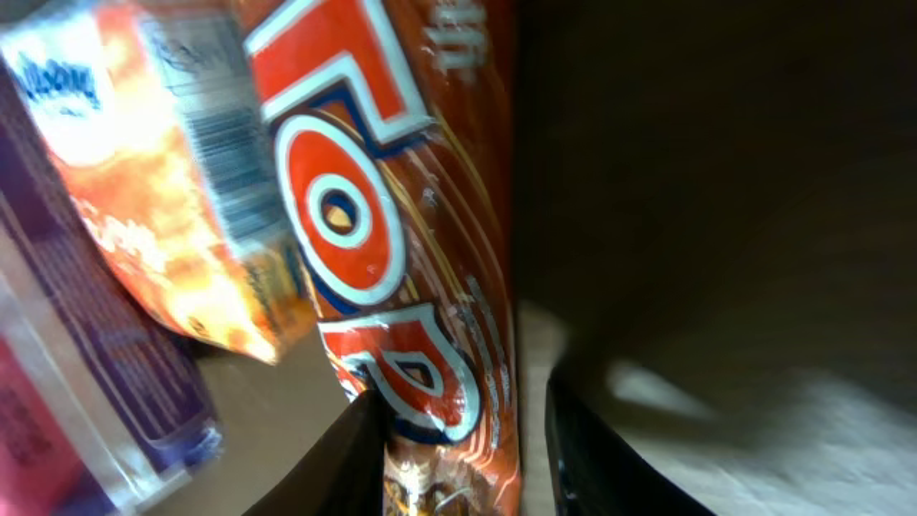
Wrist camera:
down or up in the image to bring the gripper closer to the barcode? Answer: up
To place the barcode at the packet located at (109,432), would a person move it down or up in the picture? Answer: down
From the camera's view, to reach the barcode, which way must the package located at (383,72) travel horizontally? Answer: left
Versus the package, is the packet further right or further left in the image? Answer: left
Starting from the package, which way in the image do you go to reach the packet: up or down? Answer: down
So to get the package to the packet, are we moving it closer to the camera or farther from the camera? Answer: farther
